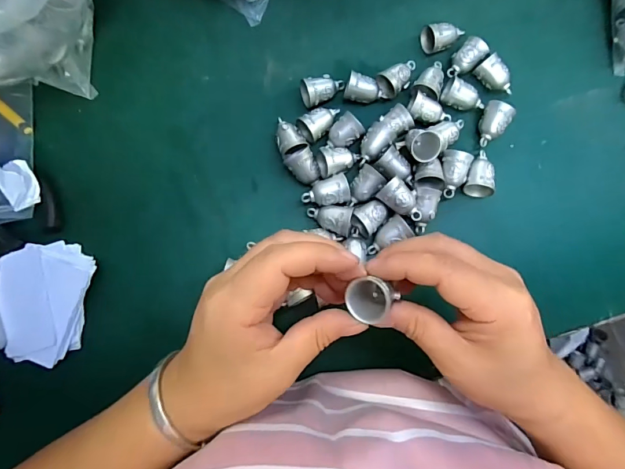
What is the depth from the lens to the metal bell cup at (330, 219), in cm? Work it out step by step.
Opposite edges: (307, 212), (353, 212)
Physical size across the line of sight: about 3.7 cm
Size in the image = 353 - 307 = 46 px
Focal length: about 390 px
Distance from the camera = focal length * physical size / size in the image = 390 * 3.7 / 46 = 31.4 cm
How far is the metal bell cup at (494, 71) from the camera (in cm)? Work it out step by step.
Opposite edges: (482, 61), (510, 93)
Physical size across the line of sight: about 3.8 cm
Size in the image = sqrt((510 - 482)^2 + (93 - 61)^2) = 43 px
Distance from the camera = focal length * physical size / size in the image = 390 * 3.8 / 43 = 34.5 cm
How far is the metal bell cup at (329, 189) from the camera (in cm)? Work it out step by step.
Opposite edges: (301, 198), (349, 186)
Physical size across the line of sight: about 4.1 cm
Size in the image = sqrt((349 - 301)^2 + (198 - 186)^2) = 49 px
Distance from the camera = focal length * physical size / size in the image = 390 * 4.1 / 49 = 32.6 cm
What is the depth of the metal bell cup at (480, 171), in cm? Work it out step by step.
Opposite edges: (481, 150), (481, 198)
Physical size across the line of sight: about 4.0 cm
Size in the image = 198 - 150 = 48 px
Distance from the camera = focal length * physical size / size in the image = 390 * 4.0 / 48 = 32.5 cm
